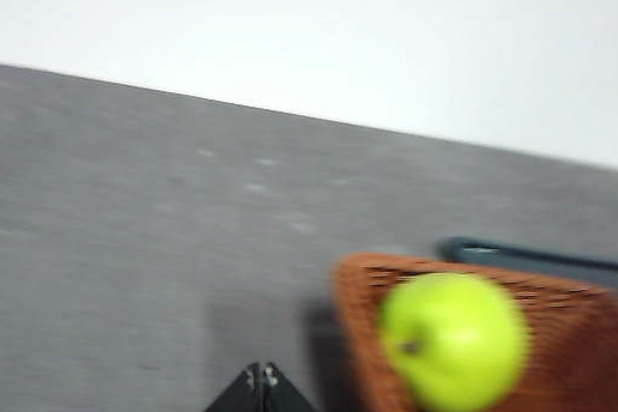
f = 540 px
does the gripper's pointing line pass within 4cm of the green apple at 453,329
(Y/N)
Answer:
N
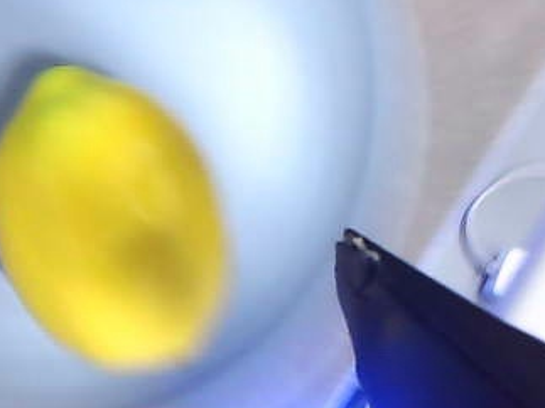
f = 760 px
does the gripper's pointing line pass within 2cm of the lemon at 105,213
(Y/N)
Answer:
N
